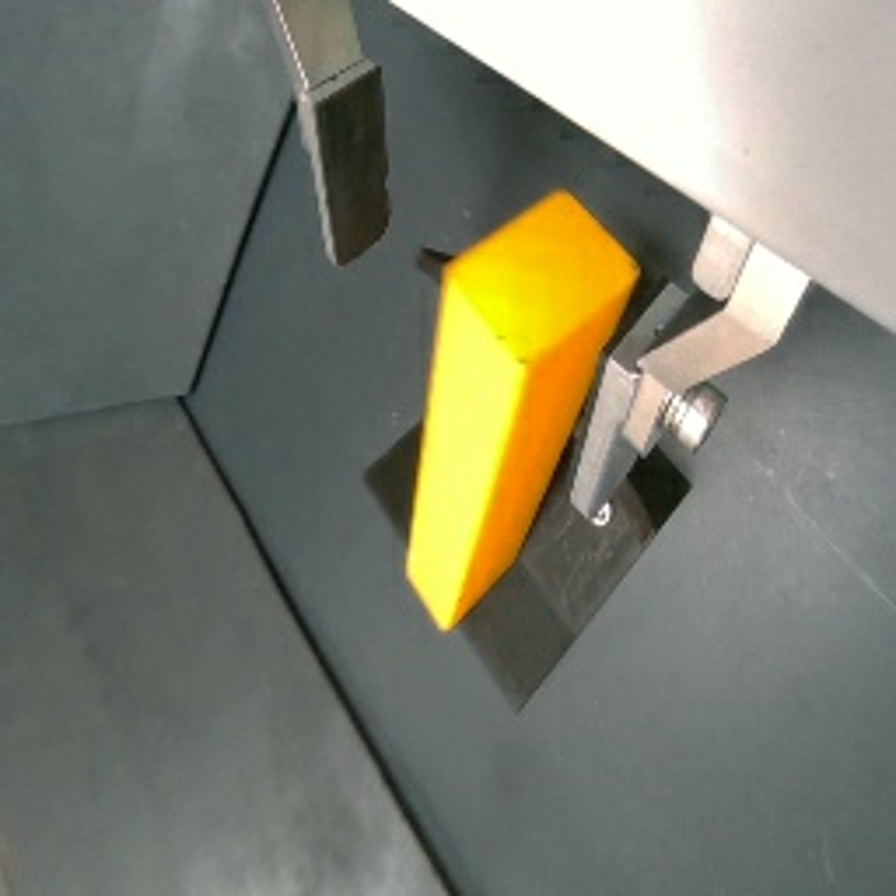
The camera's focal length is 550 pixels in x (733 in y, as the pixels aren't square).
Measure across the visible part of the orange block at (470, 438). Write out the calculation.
Real size ~ 15.1 cm
Edges: (410, 580), (573, 200)
Size in the image = sqrt((573 - 410)**2 + (580 - 200)**2) = 413 px
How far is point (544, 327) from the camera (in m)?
0.14
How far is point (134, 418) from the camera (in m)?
0.43
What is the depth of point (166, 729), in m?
0.35
